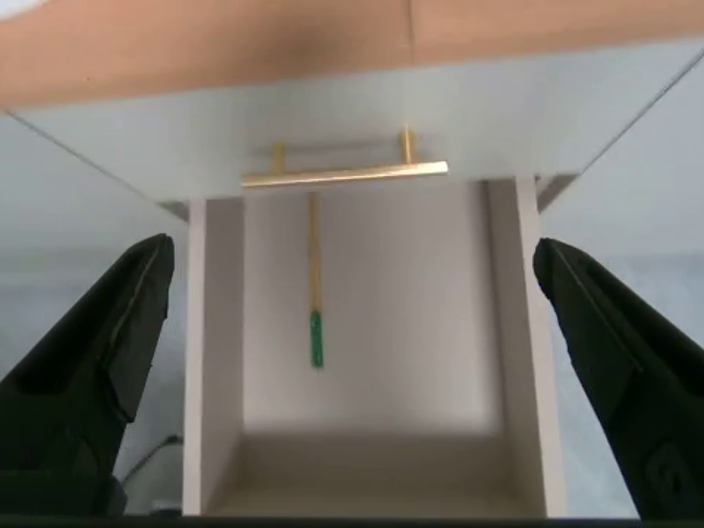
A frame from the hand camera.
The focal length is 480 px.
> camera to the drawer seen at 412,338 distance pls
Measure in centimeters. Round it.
60
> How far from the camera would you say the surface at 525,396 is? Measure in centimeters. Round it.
50
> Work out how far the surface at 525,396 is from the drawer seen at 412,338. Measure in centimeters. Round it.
15
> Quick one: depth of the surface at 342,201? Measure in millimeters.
630
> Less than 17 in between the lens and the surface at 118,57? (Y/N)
Y
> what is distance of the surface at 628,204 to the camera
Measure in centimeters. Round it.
61
